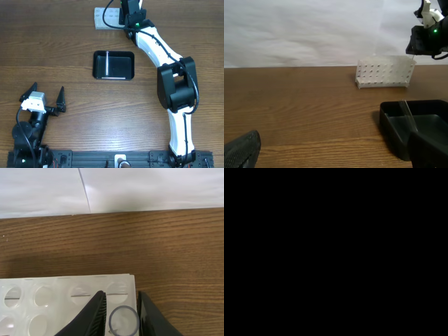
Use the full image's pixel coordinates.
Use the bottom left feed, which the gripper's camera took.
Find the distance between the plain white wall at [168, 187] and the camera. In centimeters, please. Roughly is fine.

23

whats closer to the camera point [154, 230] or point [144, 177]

point [144, 177]

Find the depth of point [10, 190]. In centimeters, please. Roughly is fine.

23

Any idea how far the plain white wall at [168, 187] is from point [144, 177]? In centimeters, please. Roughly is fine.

4

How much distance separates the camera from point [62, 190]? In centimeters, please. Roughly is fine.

23

